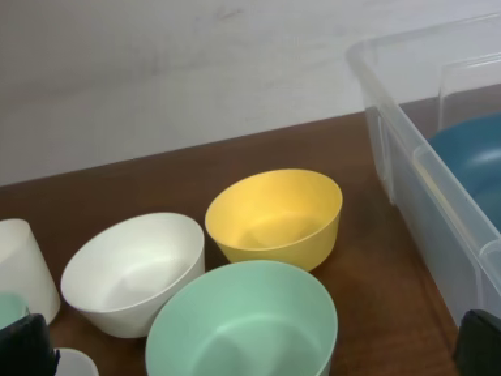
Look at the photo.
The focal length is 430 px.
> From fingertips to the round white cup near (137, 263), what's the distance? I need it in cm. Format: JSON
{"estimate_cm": 32.0}
